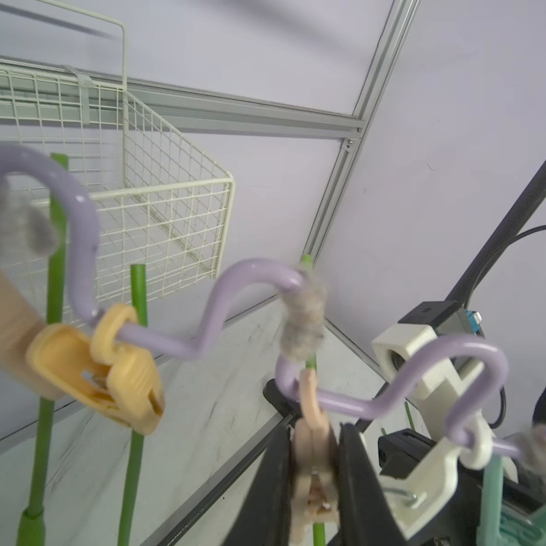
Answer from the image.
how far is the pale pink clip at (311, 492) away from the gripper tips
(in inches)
0.5
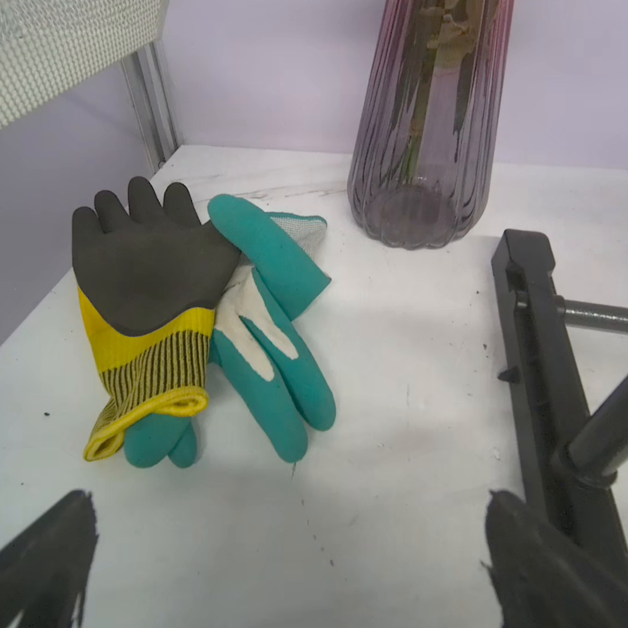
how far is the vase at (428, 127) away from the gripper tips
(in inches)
8.7
